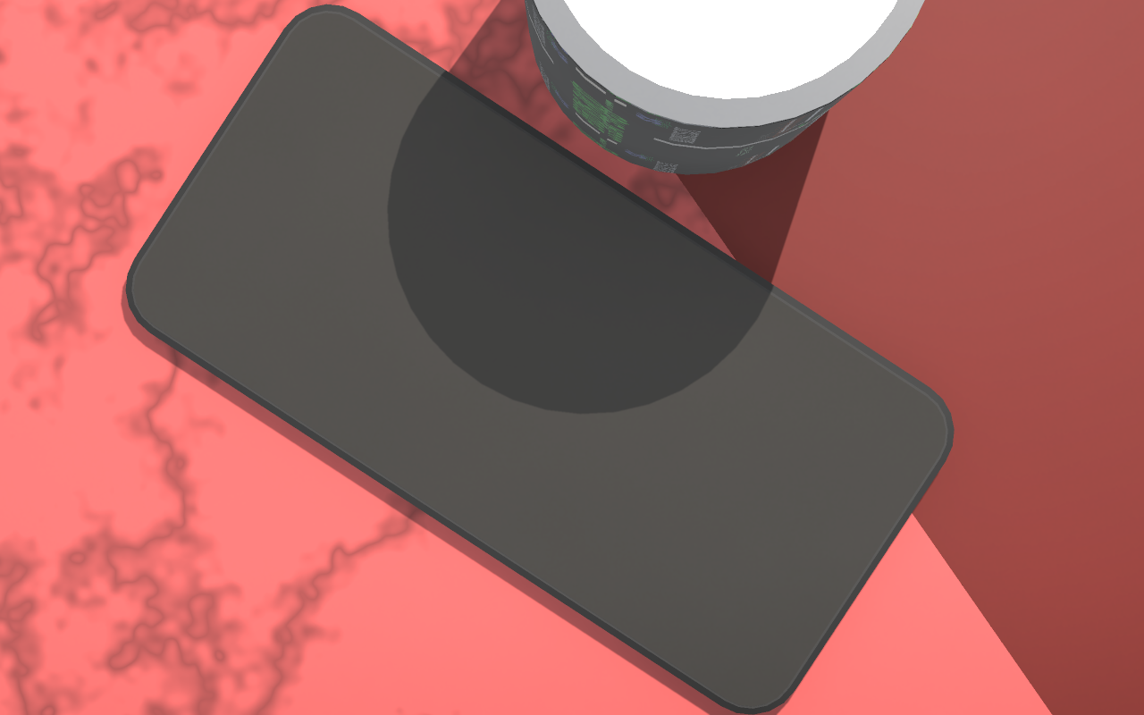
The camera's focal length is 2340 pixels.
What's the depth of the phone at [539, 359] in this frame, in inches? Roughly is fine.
18 inches
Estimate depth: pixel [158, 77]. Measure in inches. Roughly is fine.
19 inches
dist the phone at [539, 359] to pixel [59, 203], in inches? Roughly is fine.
4 inches
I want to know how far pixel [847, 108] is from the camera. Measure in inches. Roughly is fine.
19 inches
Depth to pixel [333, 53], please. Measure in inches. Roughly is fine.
18 inches
